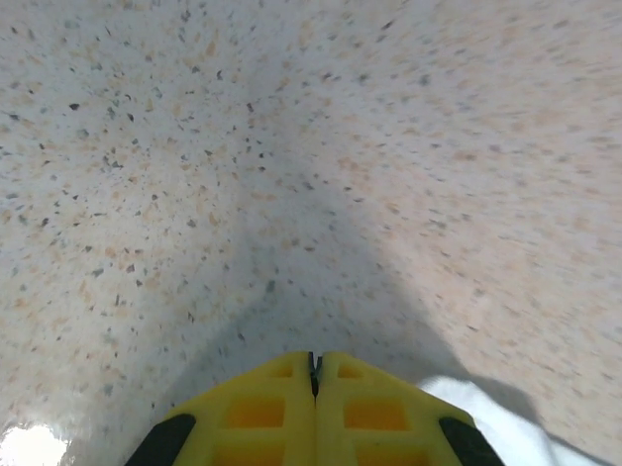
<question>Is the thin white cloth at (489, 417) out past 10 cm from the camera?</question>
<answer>yes</answer>
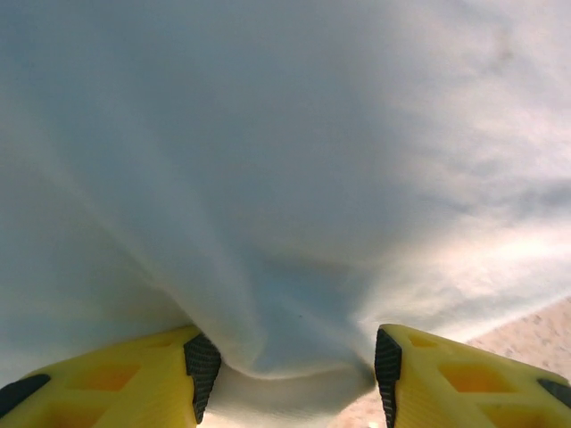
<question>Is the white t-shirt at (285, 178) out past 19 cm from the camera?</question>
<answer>no</answer>
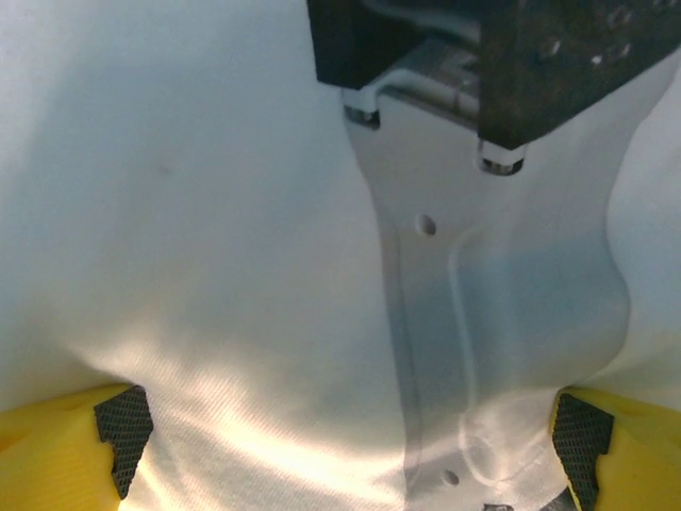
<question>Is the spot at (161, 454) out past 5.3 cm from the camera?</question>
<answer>yes</answer>
